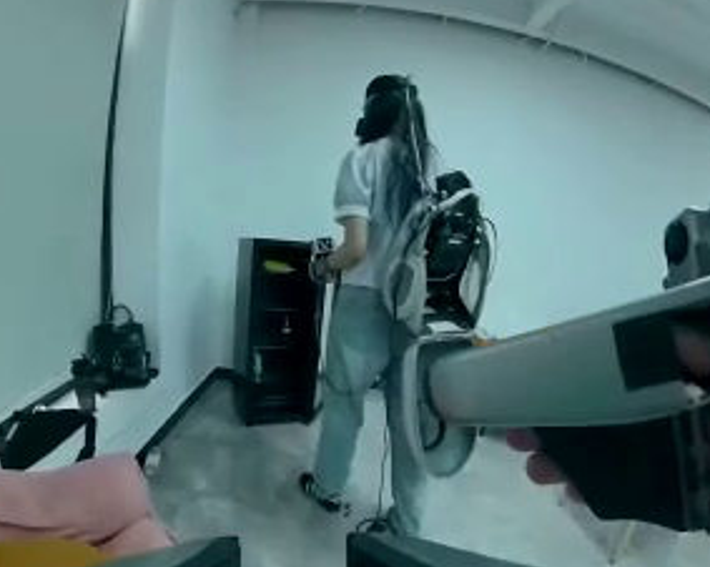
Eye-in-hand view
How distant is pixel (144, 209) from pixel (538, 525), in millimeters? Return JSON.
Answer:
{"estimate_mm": 2234}
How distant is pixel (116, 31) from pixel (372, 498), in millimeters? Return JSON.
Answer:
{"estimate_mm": 2262}
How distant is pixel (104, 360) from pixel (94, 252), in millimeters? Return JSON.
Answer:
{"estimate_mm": 460}
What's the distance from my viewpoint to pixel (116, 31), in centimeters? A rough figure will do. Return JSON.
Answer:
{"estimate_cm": 129}
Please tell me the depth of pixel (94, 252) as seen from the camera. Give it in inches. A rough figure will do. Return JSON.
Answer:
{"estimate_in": 54}
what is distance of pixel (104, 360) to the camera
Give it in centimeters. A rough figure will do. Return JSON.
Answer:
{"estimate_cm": 131}
